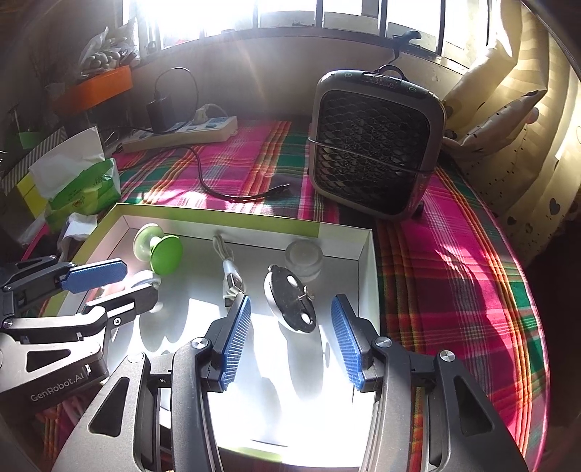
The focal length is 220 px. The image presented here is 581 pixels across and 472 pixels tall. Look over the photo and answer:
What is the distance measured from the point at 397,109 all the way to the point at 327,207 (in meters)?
0.117

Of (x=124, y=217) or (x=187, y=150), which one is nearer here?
(x=124, y=217)

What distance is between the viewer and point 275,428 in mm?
95

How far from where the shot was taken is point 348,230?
0.506 ft

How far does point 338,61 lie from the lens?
34.7cm

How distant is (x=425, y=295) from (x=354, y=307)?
2.62 inches

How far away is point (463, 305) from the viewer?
0.145 metres

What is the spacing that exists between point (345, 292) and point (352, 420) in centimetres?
9.0

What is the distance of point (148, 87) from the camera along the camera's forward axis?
404mm

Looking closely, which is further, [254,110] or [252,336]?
[254,110]

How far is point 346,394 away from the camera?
0.357 feet

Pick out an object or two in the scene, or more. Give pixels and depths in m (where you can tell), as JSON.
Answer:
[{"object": "clear little jar", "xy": [304, 259]}, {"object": "black oval disc", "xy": [292, 307], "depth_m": 0.122}]

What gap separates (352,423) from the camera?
9.6 cm

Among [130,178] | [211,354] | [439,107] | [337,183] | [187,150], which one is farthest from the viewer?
[187,150]

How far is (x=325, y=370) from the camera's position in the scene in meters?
0.120

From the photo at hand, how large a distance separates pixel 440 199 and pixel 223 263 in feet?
0.906

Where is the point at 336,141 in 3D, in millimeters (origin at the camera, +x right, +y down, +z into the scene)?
(41, -88, 176)

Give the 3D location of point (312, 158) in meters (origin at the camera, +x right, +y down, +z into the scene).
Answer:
(0.023, -0.081, 0.202)
